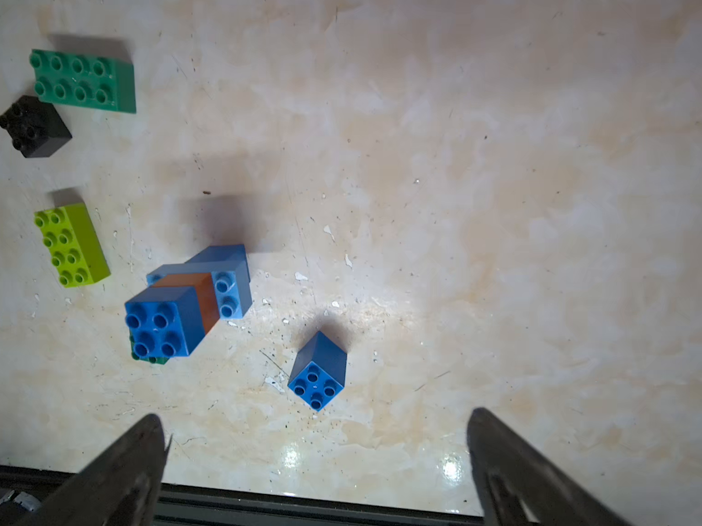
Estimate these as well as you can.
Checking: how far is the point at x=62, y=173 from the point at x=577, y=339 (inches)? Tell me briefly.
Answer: They're about 17 inches apart.
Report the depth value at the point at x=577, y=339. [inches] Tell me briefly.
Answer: 10 inches or so.
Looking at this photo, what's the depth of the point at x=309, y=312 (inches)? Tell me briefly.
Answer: Its depth is about 10 inches.
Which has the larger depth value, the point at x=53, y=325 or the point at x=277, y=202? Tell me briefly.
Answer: The more distant is the point at x=53, y=325.
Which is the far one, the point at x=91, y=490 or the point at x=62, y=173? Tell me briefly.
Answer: My answer is the point at x=62, y=173.
